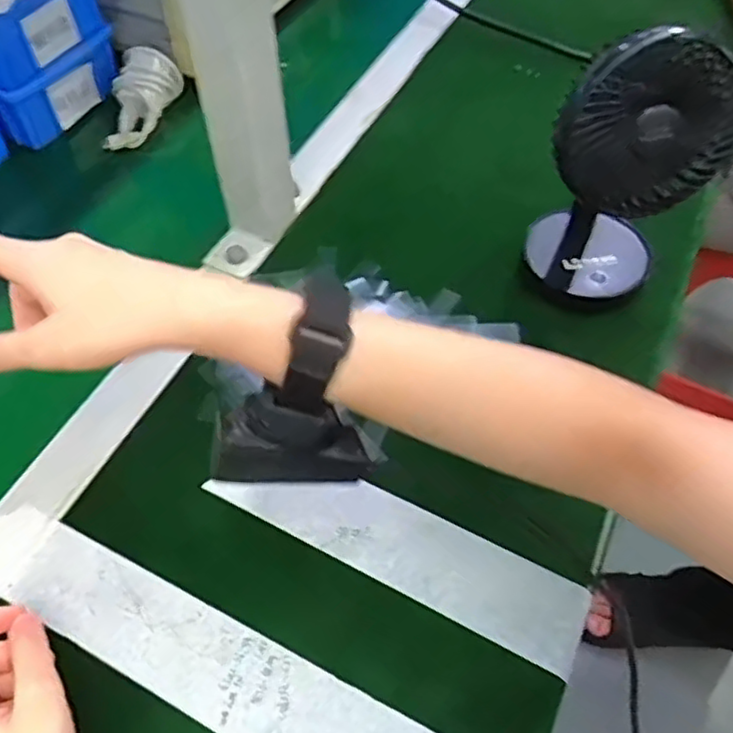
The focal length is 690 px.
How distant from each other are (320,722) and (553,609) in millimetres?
140

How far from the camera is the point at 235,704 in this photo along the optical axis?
35.6cm

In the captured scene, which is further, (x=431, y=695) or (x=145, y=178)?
(x=145, y=178)

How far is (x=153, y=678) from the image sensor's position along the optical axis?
1.191 ft

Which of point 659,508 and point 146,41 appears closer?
point 659,508

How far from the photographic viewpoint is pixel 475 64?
2.380 feet

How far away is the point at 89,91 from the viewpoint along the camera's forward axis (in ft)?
2.193

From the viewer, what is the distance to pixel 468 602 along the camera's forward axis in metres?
0.386

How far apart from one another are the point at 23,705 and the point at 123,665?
6.0cm

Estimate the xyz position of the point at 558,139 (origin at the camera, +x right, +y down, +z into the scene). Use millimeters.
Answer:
(110, -131, 399)

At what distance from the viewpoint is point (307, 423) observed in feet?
0.989

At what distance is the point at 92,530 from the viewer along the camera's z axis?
409 millimetres

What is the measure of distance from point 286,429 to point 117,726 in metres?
0.192

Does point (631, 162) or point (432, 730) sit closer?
point (432, 730)

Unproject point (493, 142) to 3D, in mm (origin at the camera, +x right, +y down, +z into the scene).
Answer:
(131, -233, 718)

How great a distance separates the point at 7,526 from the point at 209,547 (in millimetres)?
125

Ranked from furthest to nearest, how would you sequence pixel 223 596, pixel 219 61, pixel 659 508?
pixel 219 61
pixel 223 596
pixel 659 508

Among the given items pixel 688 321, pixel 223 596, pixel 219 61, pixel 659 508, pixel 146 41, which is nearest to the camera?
pixel 659 508

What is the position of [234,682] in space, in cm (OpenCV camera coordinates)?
(-7.0, 16.8, 36.2)

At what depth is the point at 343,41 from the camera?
887 millimetres

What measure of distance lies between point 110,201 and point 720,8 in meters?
0.710

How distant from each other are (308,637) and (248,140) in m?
0.327

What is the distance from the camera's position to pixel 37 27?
578 millimetres
